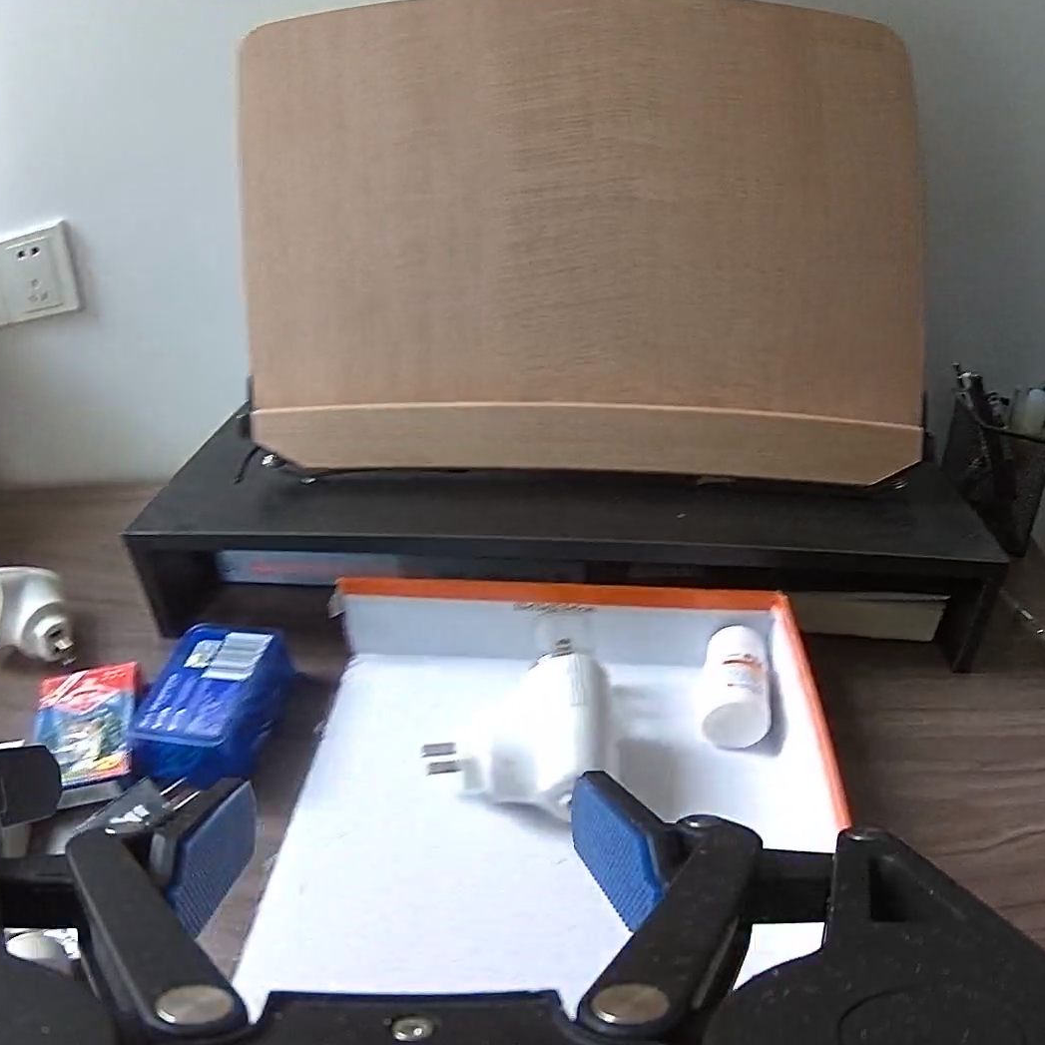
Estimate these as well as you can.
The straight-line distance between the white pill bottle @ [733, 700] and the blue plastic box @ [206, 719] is 24.1 cm.
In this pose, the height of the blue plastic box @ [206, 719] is 3.1 cm.
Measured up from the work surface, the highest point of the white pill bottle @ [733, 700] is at 3.3 cm.
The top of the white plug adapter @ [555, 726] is 5.5 cm above the work surface.
